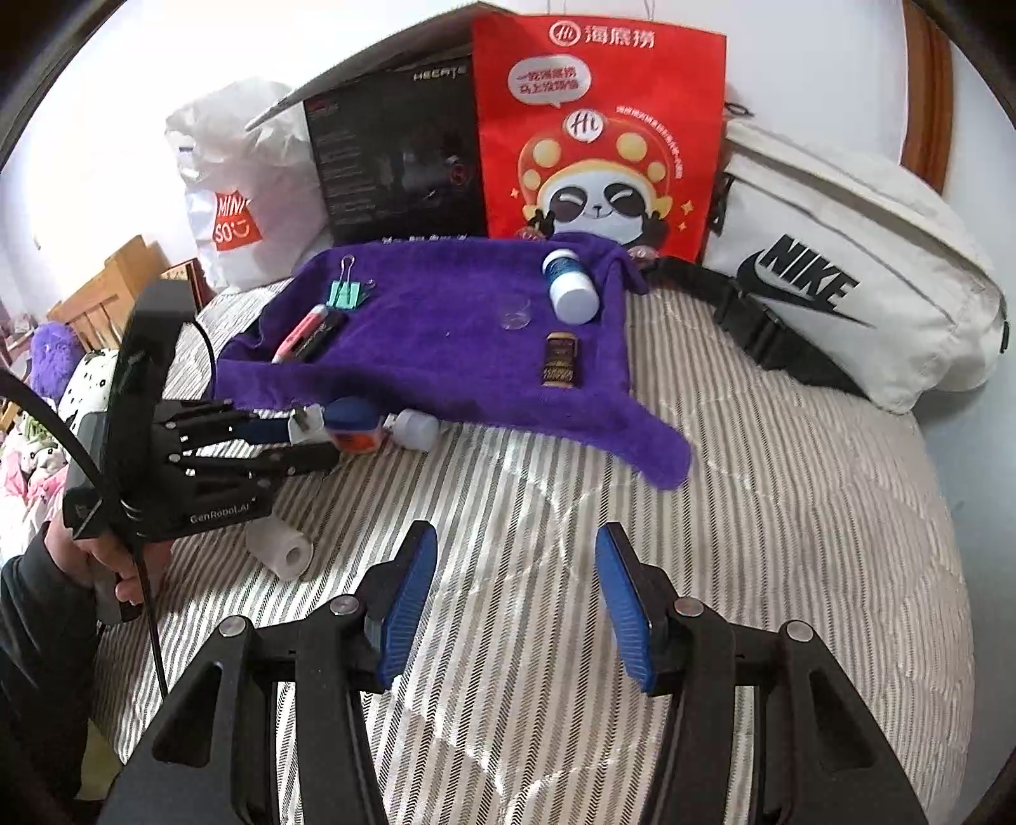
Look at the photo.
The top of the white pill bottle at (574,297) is 4.1 centimetres above the bed.
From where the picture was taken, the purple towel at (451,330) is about 31.4 centimetres away.
